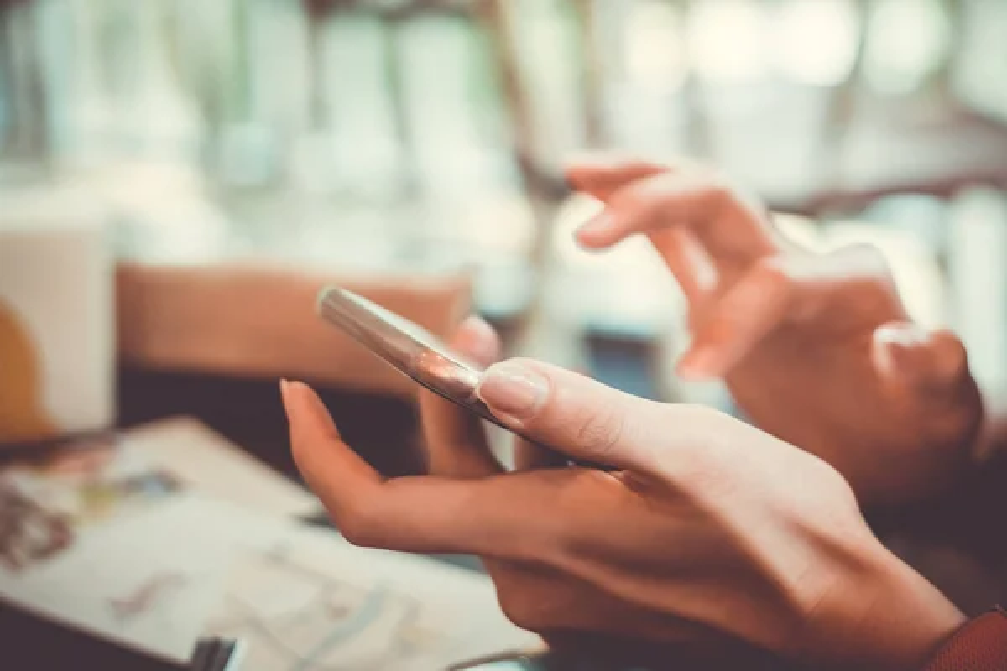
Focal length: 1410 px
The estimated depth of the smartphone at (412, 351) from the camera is 38.6 cm.
